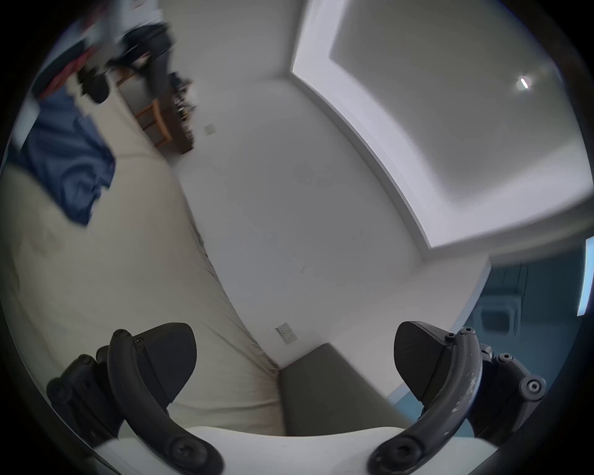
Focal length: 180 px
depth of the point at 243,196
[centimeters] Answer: Close to 148 cm.
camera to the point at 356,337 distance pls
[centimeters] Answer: Somewhere near 119 cm.
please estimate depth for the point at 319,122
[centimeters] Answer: The point at 319,122 sits about 180 cm away.
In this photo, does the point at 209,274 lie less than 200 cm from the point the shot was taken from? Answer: Yes
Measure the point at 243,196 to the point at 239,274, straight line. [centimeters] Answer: That's roughly 67 cm.
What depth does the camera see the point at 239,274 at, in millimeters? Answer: It's about 1343 mm away.
